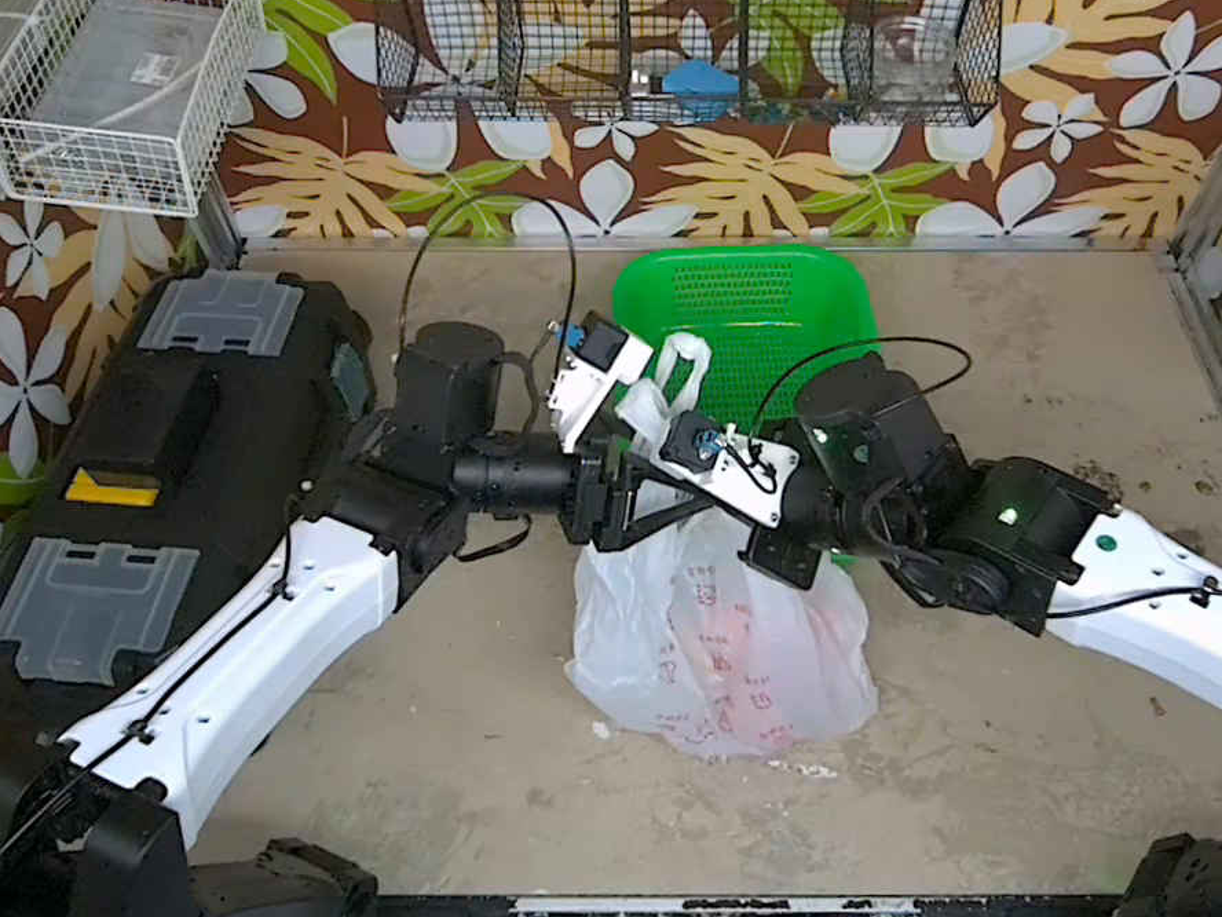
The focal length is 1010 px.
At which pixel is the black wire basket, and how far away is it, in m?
(592, 11), 1.001 m
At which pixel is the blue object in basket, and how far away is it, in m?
(702, 87), 0.968 m
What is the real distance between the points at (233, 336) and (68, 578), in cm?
24.5
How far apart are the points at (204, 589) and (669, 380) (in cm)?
38.7
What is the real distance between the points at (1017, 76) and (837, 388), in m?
0.670
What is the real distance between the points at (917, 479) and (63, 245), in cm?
81.1
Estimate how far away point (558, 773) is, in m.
0.847
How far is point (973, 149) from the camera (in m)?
1.167
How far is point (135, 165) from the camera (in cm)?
79.0
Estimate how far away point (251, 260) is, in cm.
123.4
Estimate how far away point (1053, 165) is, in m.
1.187
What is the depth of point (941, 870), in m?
0.806
